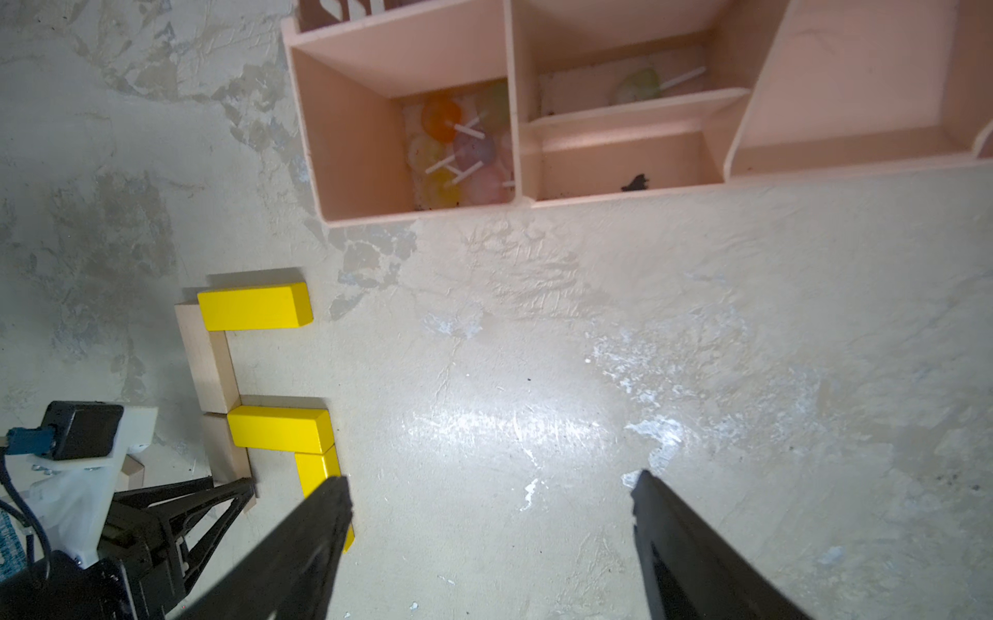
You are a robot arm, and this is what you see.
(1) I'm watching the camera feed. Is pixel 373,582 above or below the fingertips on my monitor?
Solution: below
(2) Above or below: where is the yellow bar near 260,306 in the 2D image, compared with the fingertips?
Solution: above
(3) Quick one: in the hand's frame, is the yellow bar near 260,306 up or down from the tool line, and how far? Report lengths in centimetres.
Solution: down: 2.9 cm
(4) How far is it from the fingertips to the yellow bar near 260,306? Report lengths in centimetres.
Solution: 24.8 cm
